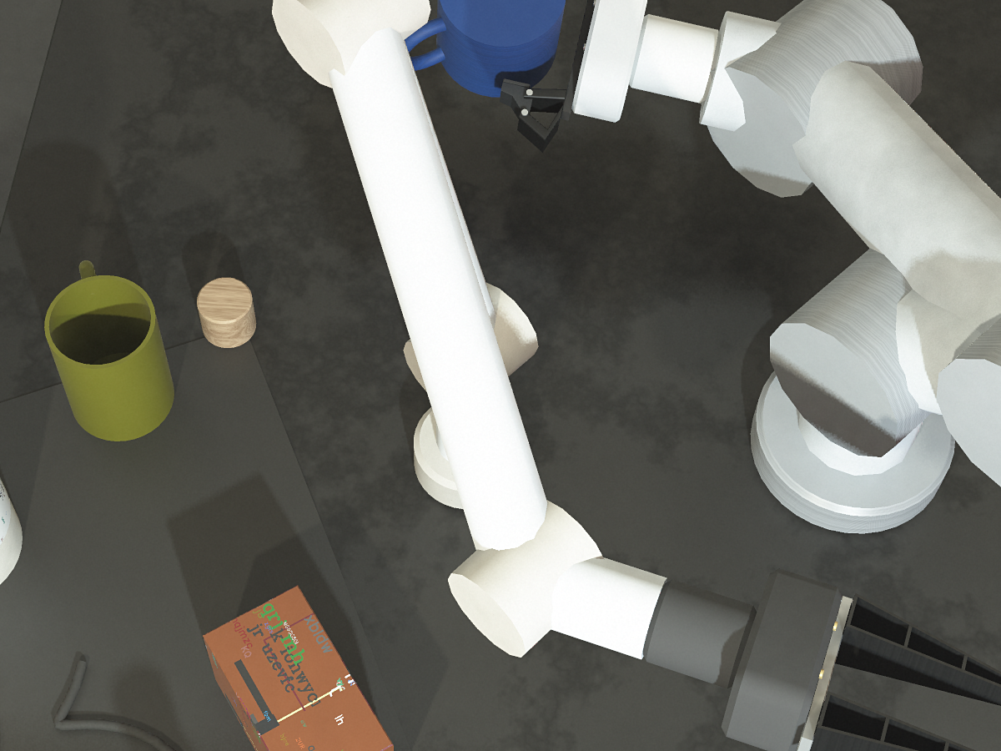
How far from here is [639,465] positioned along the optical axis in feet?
4.274

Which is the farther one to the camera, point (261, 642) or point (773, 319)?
point (773, 319)

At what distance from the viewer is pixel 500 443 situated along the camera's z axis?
965 millimetres

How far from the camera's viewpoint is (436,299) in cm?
96.6

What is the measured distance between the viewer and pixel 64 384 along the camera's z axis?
1.258 m

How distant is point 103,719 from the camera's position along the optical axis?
119.2 centimetres

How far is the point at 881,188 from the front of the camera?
3.828 ft

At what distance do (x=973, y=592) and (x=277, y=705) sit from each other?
0.478m

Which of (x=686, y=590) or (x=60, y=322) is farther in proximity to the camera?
(x=60, y=322)

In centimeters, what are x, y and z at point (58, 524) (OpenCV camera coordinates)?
(-30.0, 10.1, 126.6)

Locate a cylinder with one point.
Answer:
(226, 312)

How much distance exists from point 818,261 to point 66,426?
0.562m

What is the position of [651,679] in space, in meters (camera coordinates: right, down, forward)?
(0.099, 0.200, 1.223)

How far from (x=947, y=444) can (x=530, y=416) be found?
28.9cm

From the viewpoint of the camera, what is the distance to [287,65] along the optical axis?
1473mm

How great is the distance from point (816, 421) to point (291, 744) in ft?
1.284

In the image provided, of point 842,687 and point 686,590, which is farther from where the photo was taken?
point 842,687

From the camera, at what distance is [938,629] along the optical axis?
1.246m
